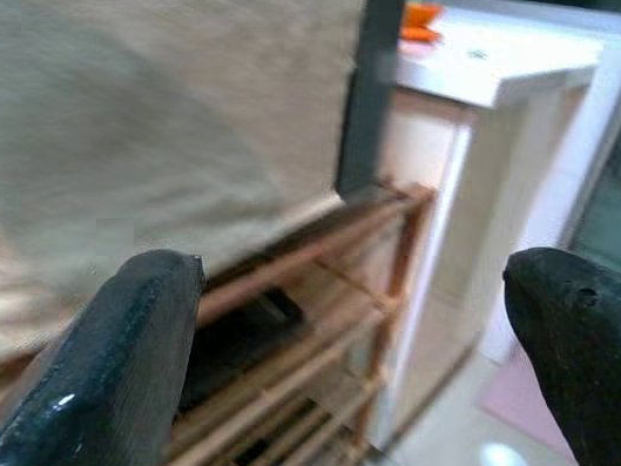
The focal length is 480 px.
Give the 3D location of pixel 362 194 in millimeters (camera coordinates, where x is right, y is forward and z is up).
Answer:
(60, 546, 45)

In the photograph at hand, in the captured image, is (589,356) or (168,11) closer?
(589,356)

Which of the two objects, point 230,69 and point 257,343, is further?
point 257,343

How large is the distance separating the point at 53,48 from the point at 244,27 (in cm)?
12.8

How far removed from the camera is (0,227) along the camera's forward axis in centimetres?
26.1

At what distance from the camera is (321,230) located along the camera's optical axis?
1.663 ft

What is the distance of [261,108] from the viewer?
1.185ft

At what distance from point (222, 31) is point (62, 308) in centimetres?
20.5

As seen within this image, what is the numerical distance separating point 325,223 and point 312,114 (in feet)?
0.474

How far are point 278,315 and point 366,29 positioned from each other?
0.368 meters

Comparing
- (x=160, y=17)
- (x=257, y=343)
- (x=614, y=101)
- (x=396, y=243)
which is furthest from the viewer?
(x=614, y=101)

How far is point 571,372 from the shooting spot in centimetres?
7.6

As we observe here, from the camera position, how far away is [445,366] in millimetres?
1055

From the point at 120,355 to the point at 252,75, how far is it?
310 millimetres

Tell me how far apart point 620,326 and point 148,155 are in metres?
0.286

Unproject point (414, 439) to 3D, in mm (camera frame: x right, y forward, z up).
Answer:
(226, 1009, -448)

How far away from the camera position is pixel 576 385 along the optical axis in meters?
0.075

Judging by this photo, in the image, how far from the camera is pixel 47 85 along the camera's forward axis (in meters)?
0.243

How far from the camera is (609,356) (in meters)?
0.066

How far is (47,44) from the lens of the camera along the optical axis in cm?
23.6

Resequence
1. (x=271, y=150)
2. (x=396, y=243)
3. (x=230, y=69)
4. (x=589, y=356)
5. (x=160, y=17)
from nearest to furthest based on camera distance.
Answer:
(x=589, y=356), (x=160, y=17), (x=230, y=69), (x=271, y=150), (x=396, y=243)

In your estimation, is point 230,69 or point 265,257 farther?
point 265,257

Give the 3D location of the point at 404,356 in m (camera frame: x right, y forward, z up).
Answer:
(0.161, 0.805, -0.213)
